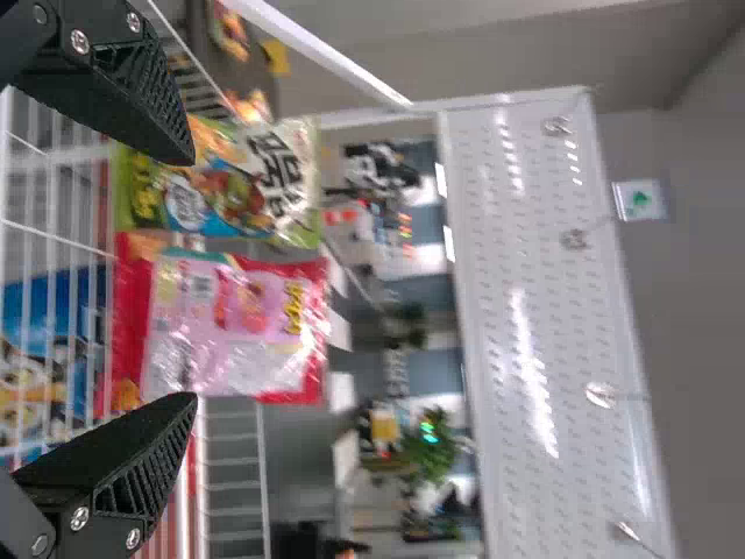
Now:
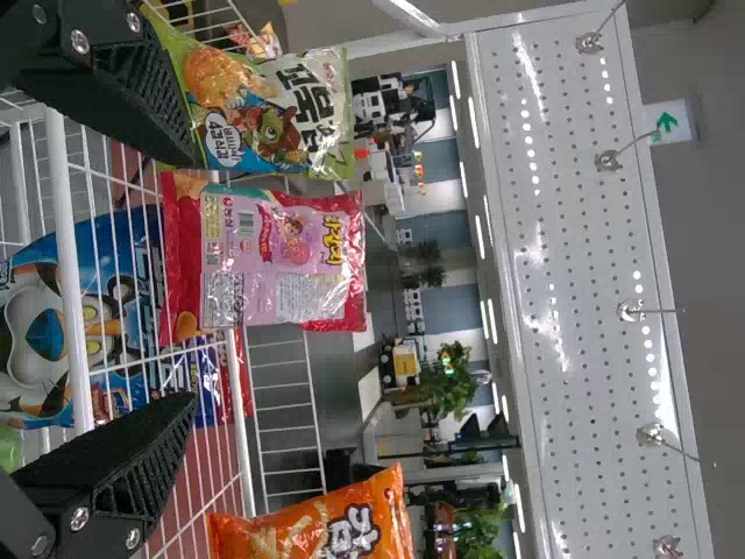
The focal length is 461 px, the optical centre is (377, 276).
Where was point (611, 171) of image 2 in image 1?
[579, 250]
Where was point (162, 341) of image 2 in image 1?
[97, 410]
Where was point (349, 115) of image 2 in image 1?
[321, 182]
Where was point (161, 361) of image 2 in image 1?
hidden
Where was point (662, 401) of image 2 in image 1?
[634, 492]
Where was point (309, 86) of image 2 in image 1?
[278, 154]
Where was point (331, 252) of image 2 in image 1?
[291, 320]
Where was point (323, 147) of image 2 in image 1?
[289, 213]
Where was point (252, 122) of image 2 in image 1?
[216, 186]
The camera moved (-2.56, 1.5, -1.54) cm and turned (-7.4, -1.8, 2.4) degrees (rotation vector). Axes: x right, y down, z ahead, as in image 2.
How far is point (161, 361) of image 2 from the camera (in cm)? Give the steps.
Match in image 1: hidden, so can't triangulate
Depth ≈ 50.4 cm
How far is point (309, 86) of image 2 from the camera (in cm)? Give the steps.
Match in image 1: (278, 154)
Lens distortion: small
With the camera's turn undone = (278, 154) rotated by (7.4, 1.8, -2.4) degrees = (283, 93)
Shift in x = 283 - 309 = -26 px
Pixels from centre = 283 - 377 = -94 px
Depth = (focal length × move right - pixels from centre × move ahead) / shift = (461 × (-2.56) - (-94) × (-1.54)) / (-26) = (-1180.16 - 144.76) / (-26) = -1324.92 / (-26) = 51.0 cm
